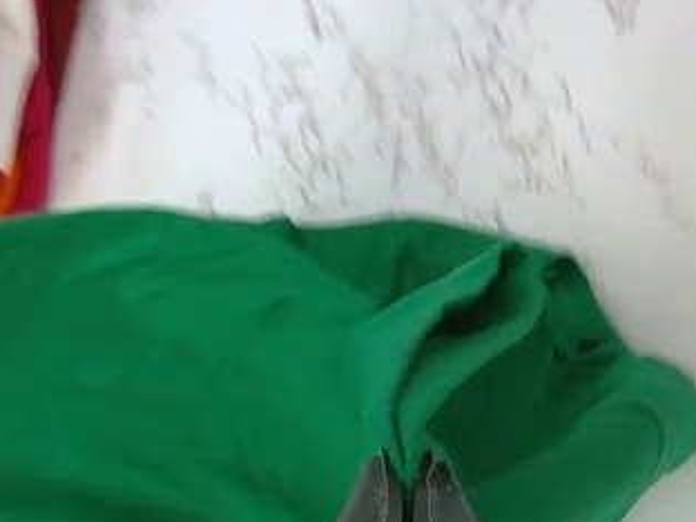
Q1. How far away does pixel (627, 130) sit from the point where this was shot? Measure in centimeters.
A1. 53.1

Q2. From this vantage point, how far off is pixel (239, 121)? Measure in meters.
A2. 0.681

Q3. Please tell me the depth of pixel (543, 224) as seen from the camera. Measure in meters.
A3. 0.532

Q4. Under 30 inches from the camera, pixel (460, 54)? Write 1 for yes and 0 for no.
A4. 1

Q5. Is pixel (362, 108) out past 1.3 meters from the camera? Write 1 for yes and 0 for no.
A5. 0

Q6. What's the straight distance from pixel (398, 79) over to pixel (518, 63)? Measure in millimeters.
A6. 88

